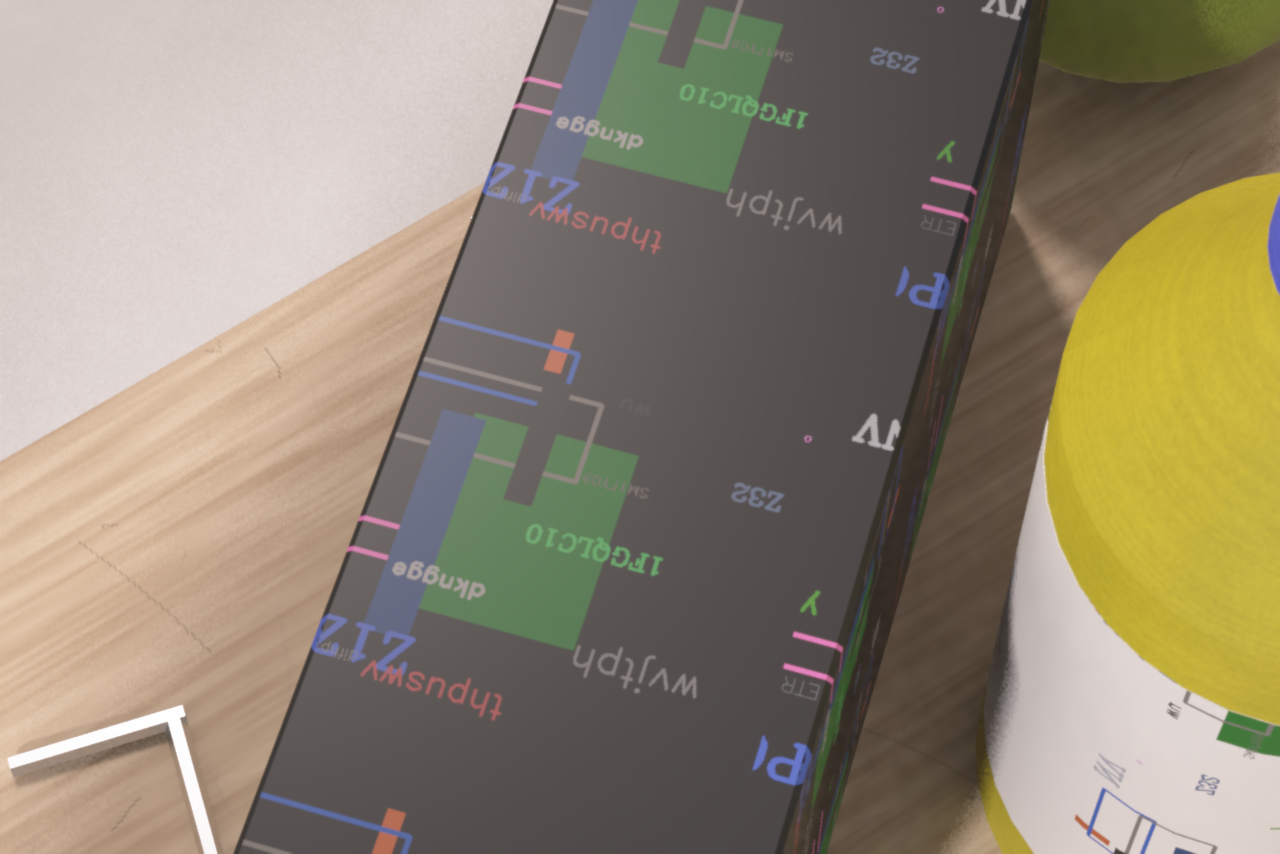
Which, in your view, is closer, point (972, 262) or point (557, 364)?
point (557, 364)

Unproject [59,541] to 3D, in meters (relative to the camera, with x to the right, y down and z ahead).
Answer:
(-0.089, 0.018, 0.483)

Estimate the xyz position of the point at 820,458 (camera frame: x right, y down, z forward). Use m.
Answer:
(0.022, 0.004, 0.379)

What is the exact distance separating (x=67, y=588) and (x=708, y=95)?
14.0cm

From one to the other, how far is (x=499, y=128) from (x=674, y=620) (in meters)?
0.17

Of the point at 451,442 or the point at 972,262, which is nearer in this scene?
the point at 451,442

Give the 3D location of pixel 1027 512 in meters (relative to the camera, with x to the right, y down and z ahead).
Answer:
(0.049, 0.011, 0.400)

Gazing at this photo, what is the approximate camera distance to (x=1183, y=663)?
0.36m

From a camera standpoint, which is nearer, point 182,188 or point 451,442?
point 451,442

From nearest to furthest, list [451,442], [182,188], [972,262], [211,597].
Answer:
[451,442] → [972,262] → [211,597] → [182,188]

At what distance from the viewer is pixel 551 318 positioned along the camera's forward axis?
1.275 ft

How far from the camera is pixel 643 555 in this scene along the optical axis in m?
0.37

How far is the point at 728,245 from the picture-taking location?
39.3 centimetres

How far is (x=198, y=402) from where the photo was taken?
49.3cm

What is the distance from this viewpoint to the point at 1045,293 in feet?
1.64

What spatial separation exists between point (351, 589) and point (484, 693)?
0.02 metres

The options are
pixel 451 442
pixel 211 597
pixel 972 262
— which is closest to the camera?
pixel 451 442

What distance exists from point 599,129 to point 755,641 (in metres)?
0.07

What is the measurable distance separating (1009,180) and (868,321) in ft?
0.31

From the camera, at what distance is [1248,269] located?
1.116 feet

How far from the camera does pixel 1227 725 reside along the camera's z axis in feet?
1.21

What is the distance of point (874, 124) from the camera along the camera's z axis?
0.40 meters

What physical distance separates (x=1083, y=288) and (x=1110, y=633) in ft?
0.46
